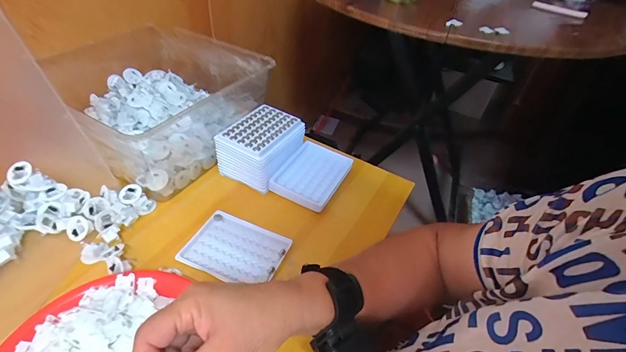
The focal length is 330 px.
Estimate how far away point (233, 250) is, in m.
0.448
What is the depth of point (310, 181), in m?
0.545
